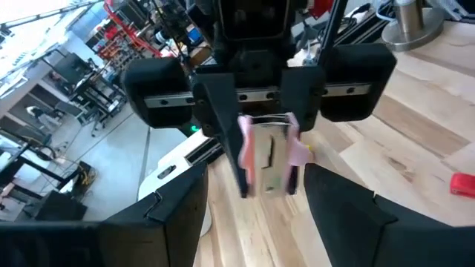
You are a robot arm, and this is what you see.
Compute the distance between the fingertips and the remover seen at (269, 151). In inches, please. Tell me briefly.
The fingertips are 0.5 inches from the remover seen at (269, 151).
